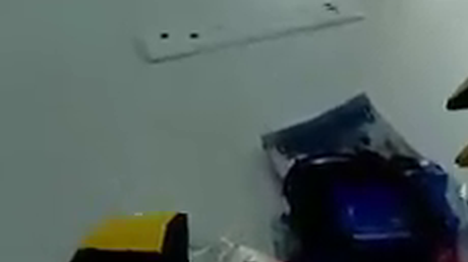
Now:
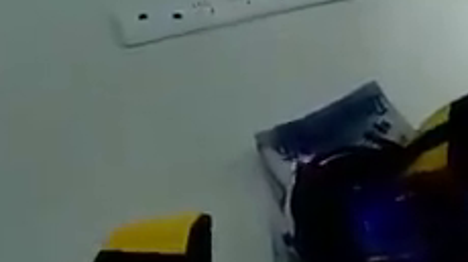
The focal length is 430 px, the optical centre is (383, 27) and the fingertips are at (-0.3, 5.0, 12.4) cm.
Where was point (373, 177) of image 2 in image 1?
[357, 174]
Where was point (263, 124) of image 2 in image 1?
[269, 127]
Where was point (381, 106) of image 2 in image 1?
[370, 115]
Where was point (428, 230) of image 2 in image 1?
[403, 217]
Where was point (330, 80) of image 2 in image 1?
[328, 90]
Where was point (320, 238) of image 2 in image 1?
[310, 220]
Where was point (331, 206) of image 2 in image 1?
[320, 195]
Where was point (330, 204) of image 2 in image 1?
[320, 193]
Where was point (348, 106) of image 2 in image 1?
[342, 114]
